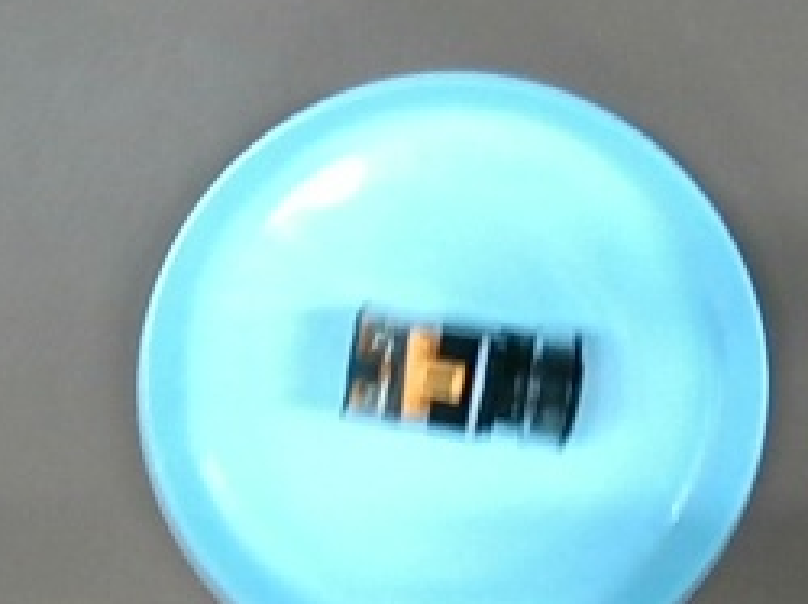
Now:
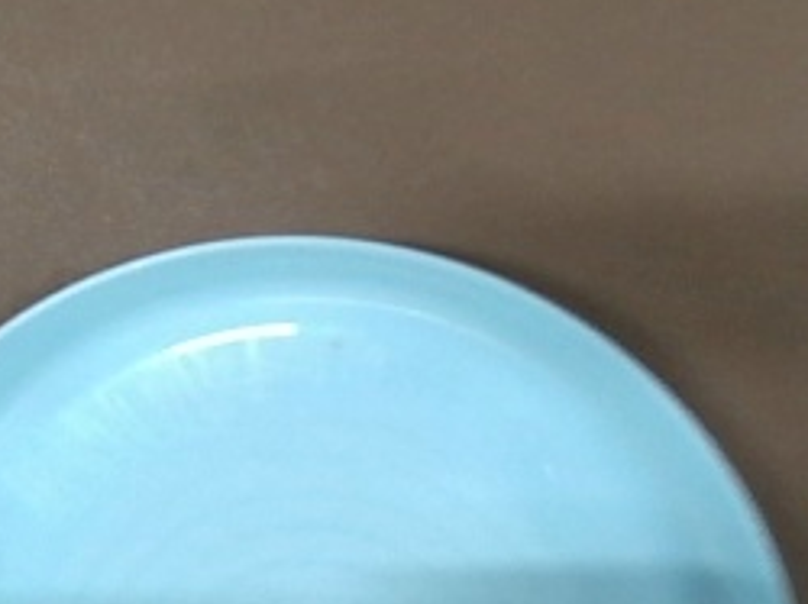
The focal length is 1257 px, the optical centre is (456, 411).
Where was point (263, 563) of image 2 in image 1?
[430, 288]
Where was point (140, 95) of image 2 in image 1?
out of view
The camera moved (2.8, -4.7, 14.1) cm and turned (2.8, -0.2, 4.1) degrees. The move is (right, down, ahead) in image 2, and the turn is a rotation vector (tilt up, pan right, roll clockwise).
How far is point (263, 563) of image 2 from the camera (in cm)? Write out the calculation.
Same point in image 1: (430, 288)
Lens distortion: small
Without the rotation = (430, 288) rotated by (-2.8, 0.2, -4.1) degrees = (428, 352)
Parallax in y = 352 - 563 = -211 px
Pixels from centre = 352 - 411 = -59 px
Depth = (focal length * move down - pixels from centre * move ahead) / parallax = (1257 * (-4.7) - (-59) * 14.1) / (-211) = (-5907.9 - (-831.9)) / (-211) = -5076 / (-211) = 24.1 cm
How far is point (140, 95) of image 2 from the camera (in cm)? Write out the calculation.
Same point in image 1: out of view, so can't triangulate
Depth ≈ 23.4 cm
